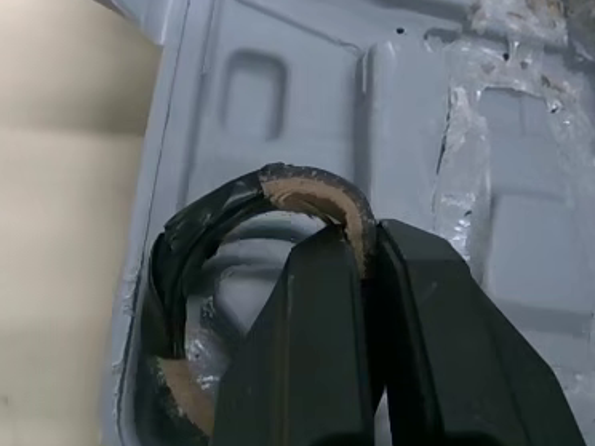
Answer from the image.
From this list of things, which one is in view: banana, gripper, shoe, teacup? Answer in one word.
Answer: Gripper
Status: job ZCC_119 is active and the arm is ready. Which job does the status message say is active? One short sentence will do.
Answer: The active job is ZCC_119.
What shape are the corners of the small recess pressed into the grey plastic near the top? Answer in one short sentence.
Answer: The corners of the recess are rounded.
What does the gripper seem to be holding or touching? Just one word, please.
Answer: Tape
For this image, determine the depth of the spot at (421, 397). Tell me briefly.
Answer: The camera is 6.3 centimetres from the spot at (421, 397).
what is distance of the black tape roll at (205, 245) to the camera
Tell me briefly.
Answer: 9.6 centimetres, roughly.
